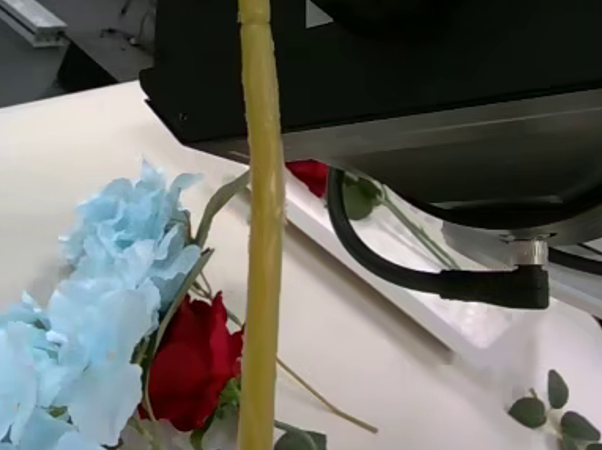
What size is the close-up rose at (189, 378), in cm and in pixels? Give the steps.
Physical size ≈ 7.5 cm
Edges: (169, 420), (224, 309)
Apparent size = √((224 − 169)² + (420 − 309)²) = 124 px
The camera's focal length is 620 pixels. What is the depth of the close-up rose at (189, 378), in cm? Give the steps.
Distance = focal length × physical size / apparent size = 620 × 7.5 / 124 = 37.5 cm
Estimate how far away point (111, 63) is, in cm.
235.0
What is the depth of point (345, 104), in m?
0.103
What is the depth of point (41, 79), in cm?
235.5
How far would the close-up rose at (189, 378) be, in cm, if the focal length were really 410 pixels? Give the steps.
Distance = focal length × physical size / apparent size = 410 × 7.5 / 124 = 24.8 cm
